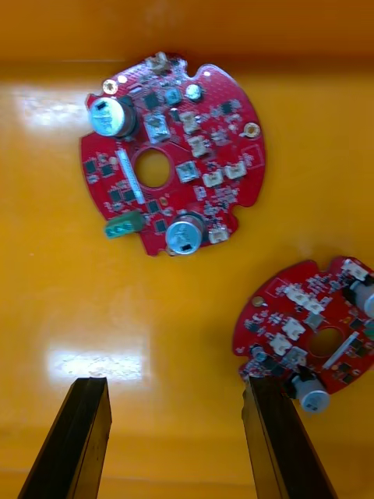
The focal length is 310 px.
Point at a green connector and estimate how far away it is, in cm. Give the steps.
Position in the image: (130, 222)
Edge pixels: (104, 229), (143, 219)
Span in pixels = sqrt((143 - 104)^2 + (229 - 219)^2) = 40 px
Real span: about 2.0 cm
Depth = focal length * real span / span in pixels = 310 * 2.0 / 40 = 15.5 cm
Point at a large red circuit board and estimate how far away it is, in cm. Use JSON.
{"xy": [222, 113], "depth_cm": 13.6}
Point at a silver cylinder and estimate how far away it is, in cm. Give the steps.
Position in the image: (105, 117)
Edge pixels: (89, 117), (135, 117)
Span in pixels = 135 - 89 = 46 px
Real span: about 2.1 cm
Depth = focal length * real span / span in pixels = 310 * 2.1 / 46 = 14.2 cm
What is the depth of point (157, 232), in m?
0.160
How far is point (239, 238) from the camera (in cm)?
16.4
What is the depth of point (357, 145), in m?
0.148
